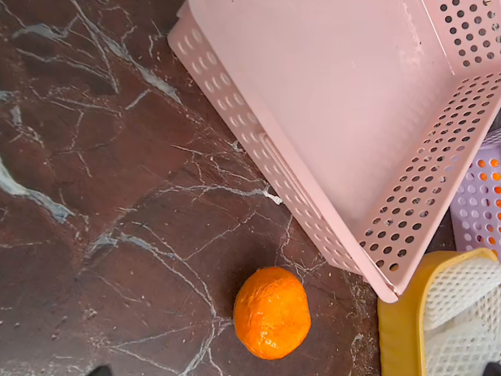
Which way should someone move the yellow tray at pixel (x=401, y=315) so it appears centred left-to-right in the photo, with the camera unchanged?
left
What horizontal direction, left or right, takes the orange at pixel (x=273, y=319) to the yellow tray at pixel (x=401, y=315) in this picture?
right
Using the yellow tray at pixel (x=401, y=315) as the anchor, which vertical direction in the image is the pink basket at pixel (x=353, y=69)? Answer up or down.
up
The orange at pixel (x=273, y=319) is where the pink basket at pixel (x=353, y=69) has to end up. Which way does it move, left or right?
left
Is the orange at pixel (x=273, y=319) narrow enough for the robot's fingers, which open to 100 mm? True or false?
True
